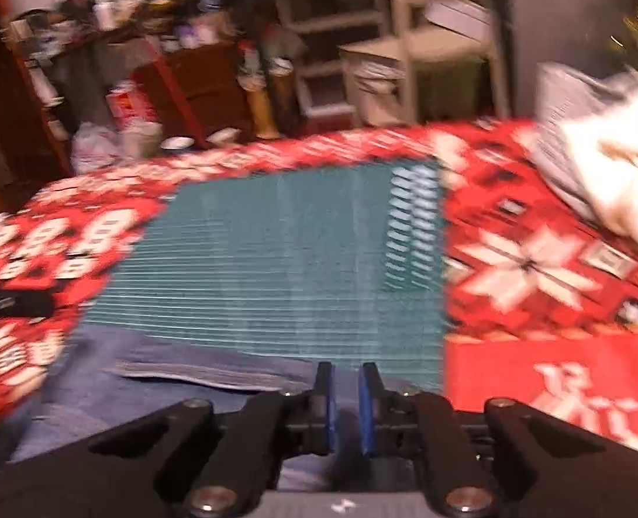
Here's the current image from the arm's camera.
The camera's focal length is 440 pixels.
Input: Which is closest to the camera between the surface at column 614, row 310 and the surface at column 155, row 182?
Output: The surface at column 614, row 310 is nearer.
Input: Which is closest to the camera between the surface at column 200, row 226 and the surface at column 116, row 128?
Output: The surface at column 200, row 226 is nearer.
Input: Which is closest to the camera between the surface at column 286, row 156 and the surface at column 506, row 175?
Output: The surface at column 506, row 175 is nearer.
Input: How long would a straight line from the surface at column 155, row 182 to the surface at column 200, row 226 be? [centimeters]
Output: It comes to 16.5 cm.
Input: From the camera's point of view, is the surface at column 210, row 144 more than 70 cm away?
Output: yep
Input: Report the point-to-point distance between the surface at column 614, row 310 and the surface at column 286, row 156. [centimeters]
Output: Somewhere around 38.4 cm.
